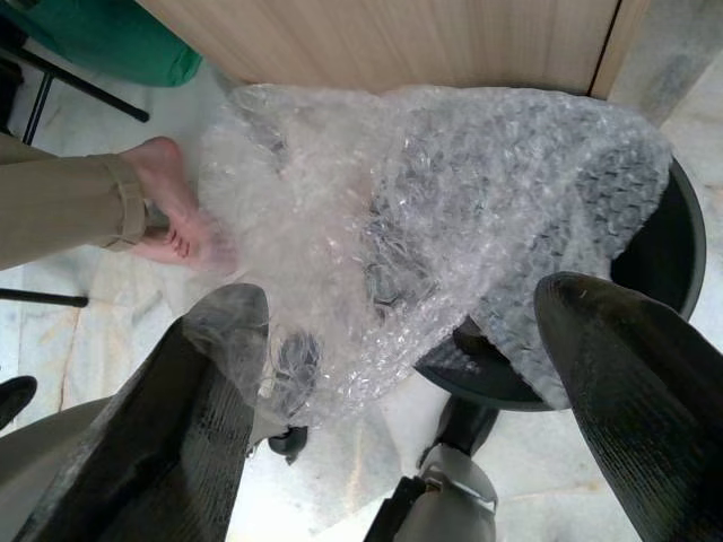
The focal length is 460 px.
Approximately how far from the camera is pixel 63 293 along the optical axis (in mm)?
1030

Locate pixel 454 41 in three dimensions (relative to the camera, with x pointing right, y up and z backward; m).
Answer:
(0.085, 0.209, -0.416)

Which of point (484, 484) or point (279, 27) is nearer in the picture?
point (484, 484)

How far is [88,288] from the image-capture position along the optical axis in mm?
1001

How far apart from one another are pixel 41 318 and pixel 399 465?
890 millimetres

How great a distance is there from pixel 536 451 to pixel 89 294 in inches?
37.01

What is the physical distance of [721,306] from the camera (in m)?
0.591

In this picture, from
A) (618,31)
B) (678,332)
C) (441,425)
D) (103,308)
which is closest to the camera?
(678,332)

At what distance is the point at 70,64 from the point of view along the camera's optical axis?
1045mm

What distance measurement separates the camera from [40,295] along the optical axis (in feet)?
3.029

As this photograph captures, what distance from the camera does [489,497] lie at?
383 mm

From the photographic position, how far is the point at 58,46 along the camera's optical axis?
2.831 ft

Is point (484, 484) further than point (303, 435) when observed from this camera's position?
No

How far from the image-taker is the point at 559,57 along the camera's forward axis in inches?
15.04

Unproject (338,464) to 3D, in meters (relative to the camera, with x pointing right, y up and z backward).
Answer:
(-0.040, -0.326, -0.760)

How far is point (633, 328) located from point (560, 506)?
0.696 metres

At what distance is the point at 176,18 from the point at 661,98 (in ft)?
2.261

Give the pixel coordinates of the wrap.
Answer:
(441,216)
